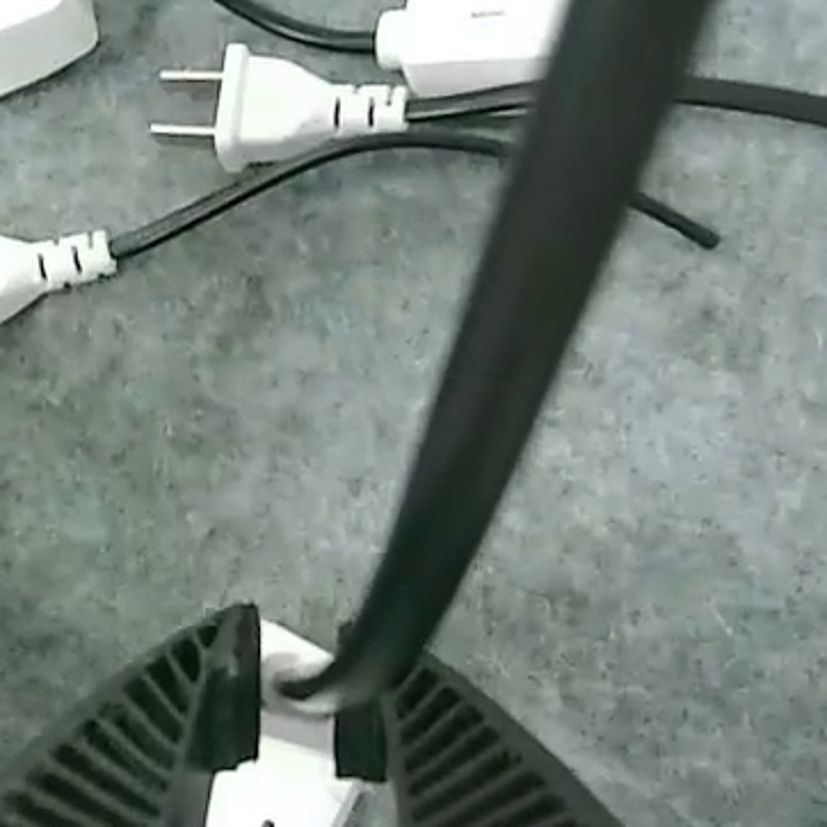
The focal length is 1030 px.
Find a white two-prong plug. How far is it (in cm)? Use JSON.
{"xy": [277, 108], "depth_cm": 22.1}
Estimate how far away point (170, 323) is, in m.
0.224
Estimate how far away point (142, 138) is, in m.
0.242
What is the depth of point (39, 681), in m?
0.202
